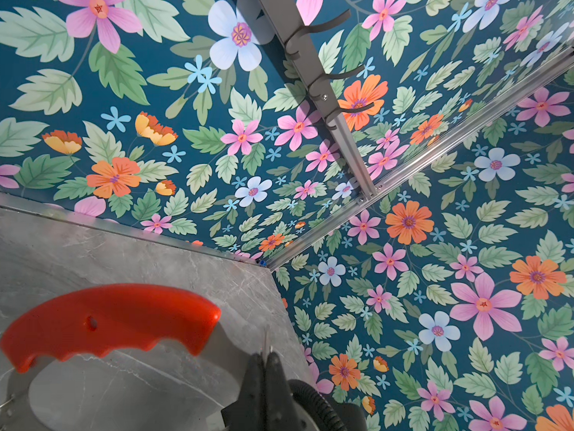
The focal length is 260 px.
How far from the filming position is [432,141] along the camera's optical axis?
0.753 m

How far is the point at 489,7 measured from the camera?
1.515ft

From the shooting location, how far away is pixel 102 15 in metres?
0.246

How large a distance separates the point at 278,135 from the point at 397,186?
1.574 feet

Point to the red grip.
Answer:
(110,319)

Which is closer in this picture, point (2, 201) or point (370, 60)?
point (2, 201)

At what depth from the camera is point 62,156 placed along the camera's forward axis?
31.9 centimetres

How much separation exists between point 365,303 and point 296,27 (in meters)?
0.671

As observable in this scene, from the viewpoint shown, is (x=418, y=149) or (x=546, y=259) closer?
(x=546, y=259)

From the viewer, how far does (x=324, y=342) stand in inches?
30.61

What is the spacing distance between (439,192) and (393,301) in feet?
1.022

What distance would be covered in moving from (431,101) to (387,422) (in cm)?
73.6

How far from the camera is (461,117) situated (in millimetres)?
726

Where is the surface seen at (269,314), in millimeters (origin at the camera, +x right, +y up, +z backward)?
(-52, -252, -683)

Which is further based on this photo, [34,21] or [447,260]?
[447,260]

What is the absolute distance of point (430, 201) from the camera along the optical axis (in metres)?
0.754

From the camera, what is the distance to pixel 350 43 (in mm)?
398

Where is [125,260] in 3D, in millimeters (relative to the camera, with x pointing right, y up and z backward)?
(-267, -69, -396)
